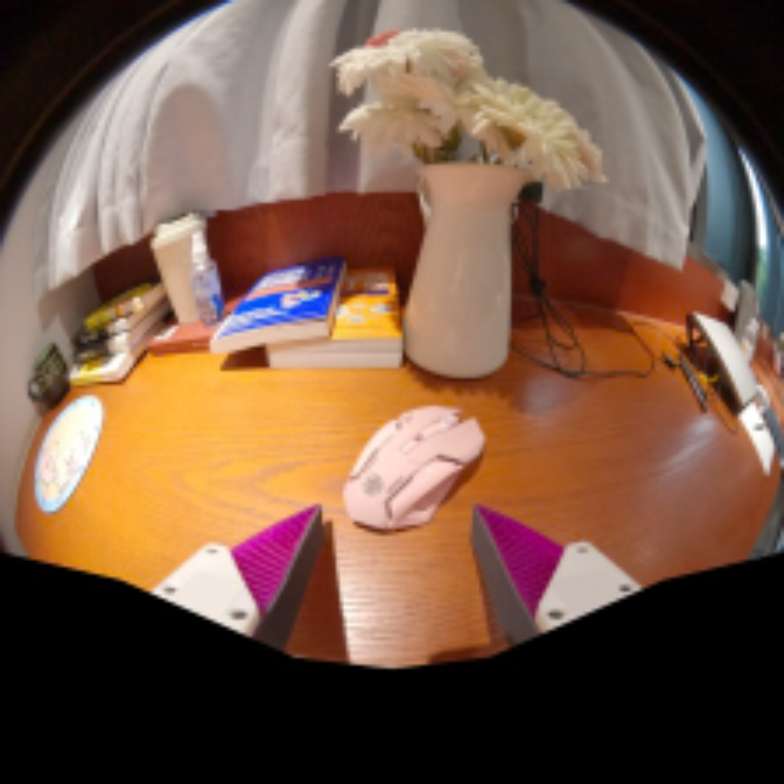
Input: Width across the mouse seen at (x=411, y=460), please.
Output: 2.6 inches
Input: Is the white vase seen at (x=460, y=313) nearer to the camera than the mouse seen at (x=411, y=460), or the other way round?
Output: The mouse
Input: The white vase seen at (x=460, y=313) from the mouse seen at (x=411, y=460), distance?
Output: 6.0 inches
